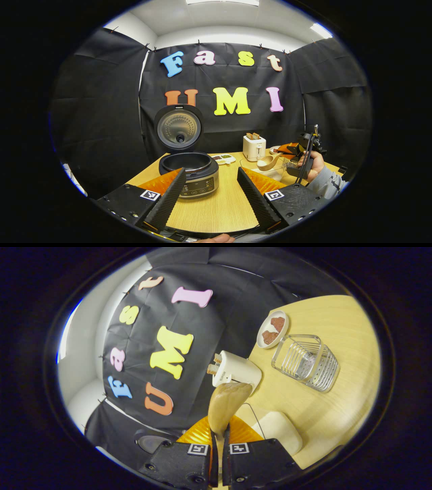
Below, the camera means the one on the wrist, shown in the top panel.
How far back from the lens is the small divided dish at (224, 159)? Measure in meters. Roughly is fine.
0.66 meters
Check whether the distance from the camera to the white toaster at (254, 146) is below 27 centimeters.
No
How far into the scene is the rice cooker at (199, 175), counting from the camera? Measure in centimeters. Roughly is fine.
28 centimeters
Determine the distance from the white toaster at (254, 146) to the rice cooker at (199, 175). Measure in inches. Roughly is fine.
16 inches
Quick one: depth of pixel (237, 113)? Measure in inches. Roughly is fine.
36 inches
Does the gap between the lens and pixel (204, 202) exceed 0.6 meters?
No
